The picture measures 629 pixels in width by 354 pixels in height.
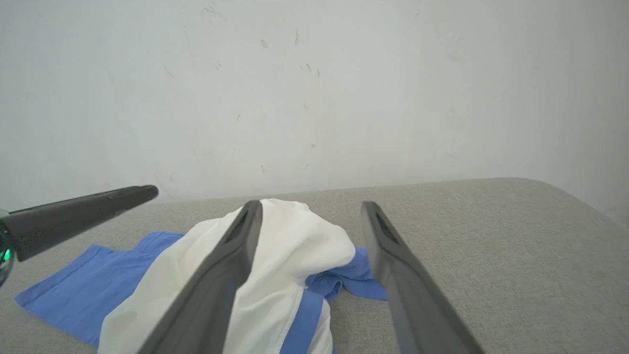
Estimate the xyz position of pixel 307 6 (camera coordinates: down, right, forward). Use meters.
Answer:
(-0.302, -0.012, 0.474)

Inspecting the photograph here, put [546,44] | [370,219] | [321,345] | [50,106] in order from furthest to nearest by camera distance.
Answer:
[50,106], [546,44], [321,345], [370,219]

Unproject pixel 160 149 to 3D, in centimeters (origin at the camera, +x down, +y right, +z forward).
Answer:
(-6.4, -35.7, 60.3)

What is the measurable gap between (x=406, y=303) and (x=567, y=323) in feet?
0.851

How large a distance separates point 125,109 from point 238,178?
28.0 centimetres

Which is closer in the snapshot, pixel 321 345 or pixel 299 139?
pixel 321 345

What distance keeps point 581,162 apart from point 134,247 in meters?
0.905

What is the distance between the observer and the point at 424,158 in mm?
583

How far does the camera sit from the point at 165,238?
1.161ft

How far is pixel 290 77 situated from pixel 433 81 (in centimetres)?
28.2

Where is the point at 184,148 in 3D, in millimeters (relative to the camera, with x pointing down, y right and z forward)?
(-65, -300, 601)

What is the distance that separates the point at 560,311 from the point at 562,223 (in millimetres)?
163

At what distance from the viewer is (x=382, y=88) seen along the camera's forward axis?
526 millimetres

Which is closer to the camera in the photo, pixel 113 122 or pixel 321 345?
pixel 321 345

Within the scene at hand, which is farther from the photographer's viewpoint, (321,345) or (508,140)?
(508,140)

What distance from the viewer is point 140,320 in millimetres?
185

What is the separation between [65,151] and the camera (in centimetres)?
61.6

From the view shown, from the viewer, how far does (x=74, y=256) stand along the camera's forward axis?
1.140 ft

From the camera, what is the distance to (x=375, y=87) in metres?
0.526

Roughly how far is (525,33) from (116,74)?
80.0 centimetres

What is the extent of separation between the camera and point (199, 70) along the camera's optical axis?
20.71 inches

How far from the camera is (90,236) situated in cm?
39.4

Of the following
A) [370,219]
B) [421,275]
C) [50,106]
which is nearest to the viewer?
[421,275]
